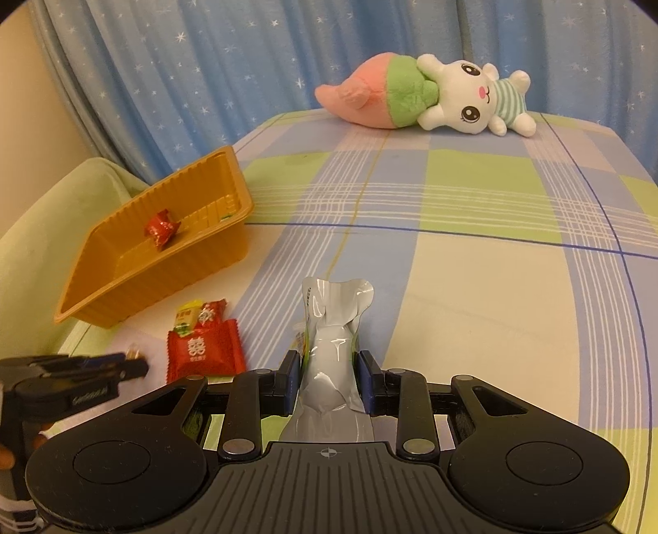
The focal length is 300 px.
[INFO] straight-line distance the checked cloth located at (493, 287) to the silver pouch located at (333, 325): 15.4 centimeters
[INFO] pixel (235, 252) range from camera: 30.6 centimeters
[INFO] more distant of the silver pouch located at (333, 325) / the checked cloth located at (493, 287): the checked cloth
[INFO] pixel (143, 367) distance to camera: 23.7 centimeters
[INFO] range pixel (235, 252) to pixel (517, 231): 28.1 centimeters
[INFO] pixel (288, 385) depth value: 9.7 centimeters
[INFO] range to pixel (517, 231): 25.2 centimeters
